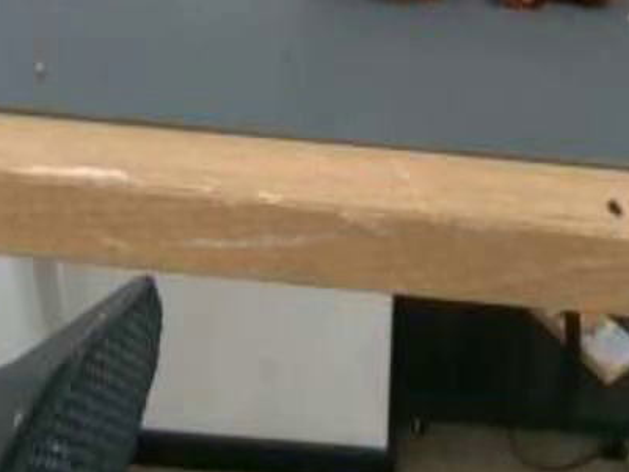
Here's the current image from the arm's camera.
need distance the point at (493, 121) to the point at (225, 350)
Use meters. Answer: approximately 0.915 meters
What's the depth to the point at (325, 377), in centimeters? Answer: approximately 111.9 centimeters
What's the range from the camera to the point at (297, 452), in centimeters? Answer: approximately 117.4 centimeters
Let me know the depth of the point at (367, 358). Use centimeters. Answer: approximately 109.1 centimeters
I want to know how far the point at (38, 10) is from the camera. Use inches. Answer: approximately 12.3 inches
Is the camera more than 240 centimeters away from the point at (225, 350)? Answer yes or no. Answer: no
